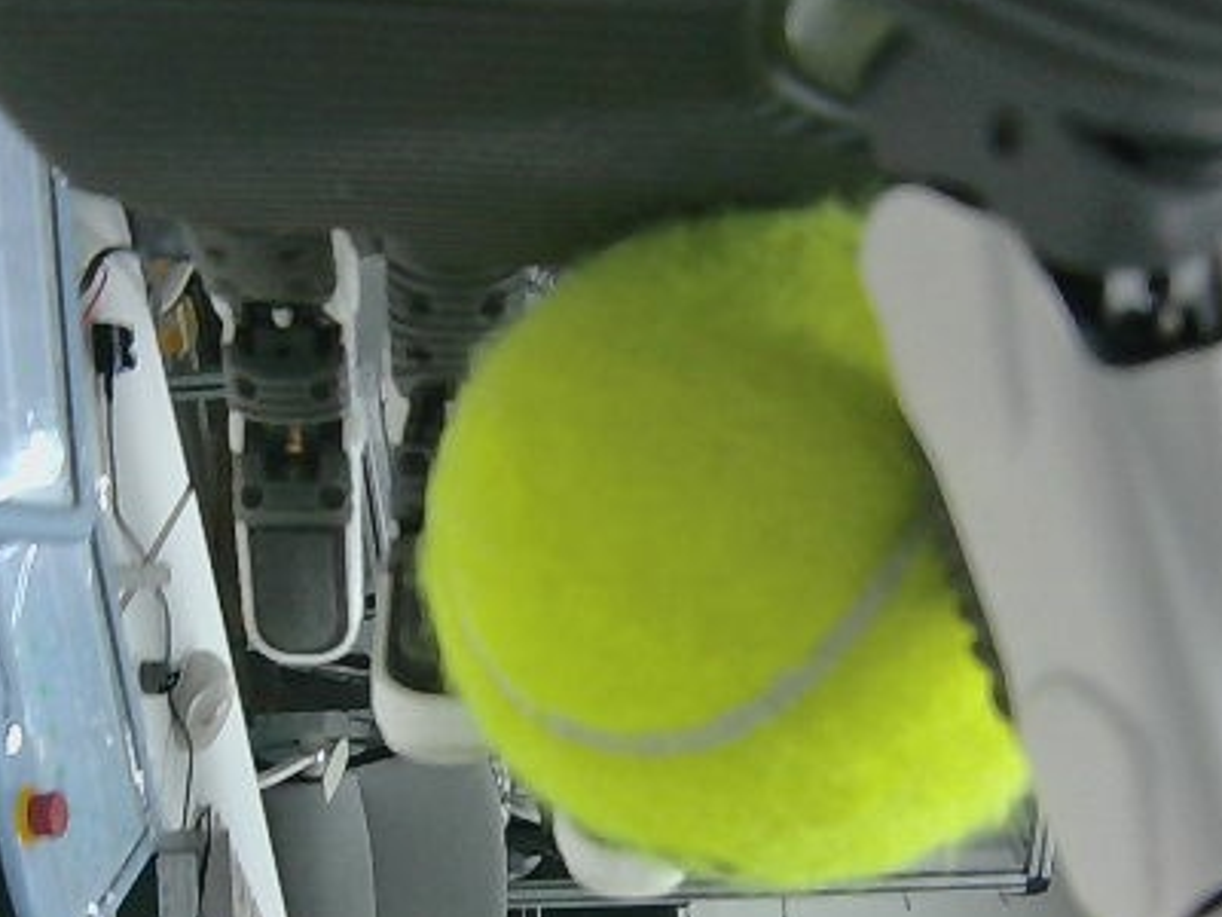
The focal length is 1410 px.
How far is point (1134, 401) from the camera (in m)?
0.076
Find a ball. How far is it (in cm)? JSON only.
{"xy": [713, 551], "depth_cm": 10.3}
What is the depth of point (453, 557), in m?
0.116
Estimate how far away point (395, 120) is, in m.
0.088
